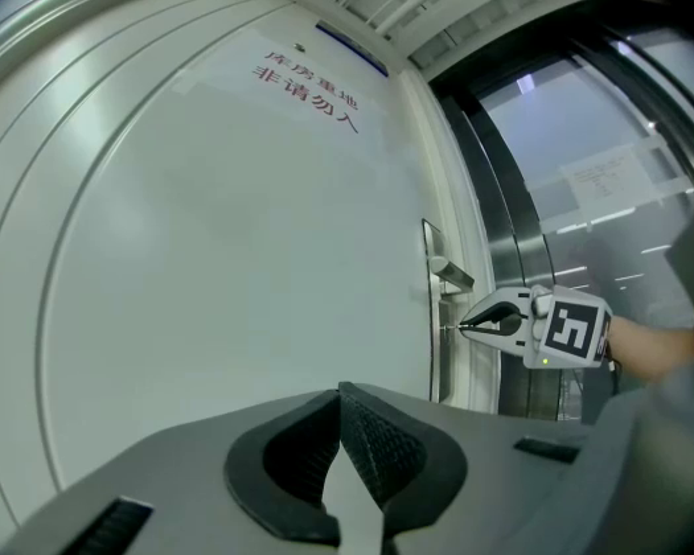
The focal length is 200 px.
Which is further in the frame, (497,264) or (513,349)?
(497,264)

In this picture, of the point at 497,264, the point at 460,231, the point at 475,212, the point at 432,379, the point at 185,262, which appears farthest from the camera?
the point at 497,264

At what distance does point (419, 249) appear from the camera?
0.330m

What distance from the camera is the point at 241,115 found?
171 mm

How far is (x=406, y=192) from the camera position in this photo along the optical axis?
13.69 inches

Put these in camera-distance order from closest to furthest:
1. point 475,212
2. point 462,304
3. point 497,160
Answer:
point 462,304, point 475,212, point 497,160

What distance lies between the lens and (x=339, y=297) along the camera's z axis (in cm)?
20.3

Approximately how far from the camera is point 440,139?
0.502 metres

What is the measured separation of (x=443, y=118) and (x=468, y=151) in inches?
9.16

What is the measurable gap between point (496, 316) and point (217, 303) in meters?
0.351

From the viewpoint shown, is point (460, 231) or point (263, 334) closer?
point (263, 334)

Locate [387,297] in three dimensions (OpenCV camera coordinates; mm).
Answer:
(53, 26, 251)

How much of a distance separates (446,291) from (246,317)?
0.309 meters

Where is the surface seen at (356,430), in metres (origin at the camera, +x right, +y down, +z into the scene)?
(0.005, 0.076, 0.083)

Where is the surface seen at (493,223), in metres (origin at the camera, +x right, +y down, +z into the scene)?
(0.523, -0.197, 0.620)

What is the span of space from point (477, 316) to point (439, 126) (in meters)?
0.615

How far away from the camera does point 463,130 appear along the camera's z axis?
2.528 feet

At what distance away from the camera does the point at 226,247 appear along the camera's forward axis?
143 millimetres

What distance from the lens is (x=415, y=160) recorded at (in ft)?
1.377

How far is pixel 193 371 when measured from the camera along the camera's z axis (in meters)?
0.109

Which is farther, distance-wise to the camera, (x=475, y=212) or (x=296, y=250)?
(x=475, y=212)

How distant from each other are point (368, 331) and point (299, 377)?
0.307ft

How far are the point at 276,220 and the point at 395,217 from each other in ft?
0.641
